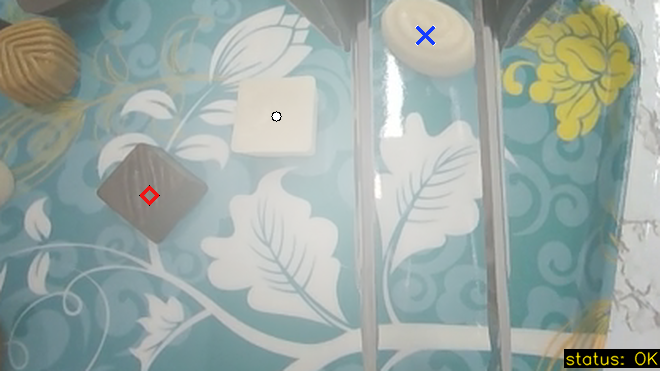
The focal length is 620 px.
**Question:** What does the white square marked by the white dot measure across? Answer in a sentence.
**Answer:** I'd say 2.8 centimeters.

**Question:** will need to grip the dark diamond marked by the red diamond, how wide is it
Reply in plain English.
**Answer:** The dark diamond marked by the red diamond: about 2.8 centimeters.

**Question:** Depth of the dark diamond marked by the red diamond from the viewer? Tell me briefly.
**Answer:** Roughly 21.1 centimeters from the viewpoint.

